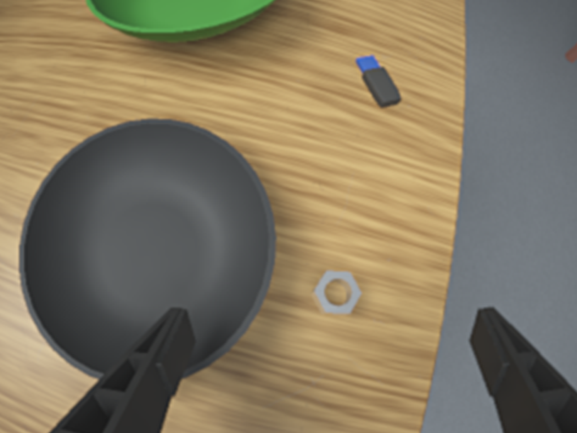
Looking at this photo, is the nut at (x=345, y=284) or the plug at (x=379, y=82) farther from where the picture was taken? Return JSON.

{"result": "plug"}

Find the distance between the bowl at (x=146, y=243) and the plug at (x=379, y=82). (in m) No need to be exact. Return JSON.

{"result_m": 0.16}

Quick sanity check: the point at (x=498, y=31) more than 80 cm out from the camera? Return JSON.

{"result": true}

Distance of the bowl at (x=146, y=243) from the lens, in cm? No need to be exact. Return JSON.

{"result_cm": 17}

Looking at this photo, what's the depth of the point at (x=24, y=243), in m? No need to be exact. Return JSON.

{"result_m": 0.15}

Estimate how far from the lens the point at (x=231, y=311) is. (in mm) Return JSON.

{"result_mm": 157}

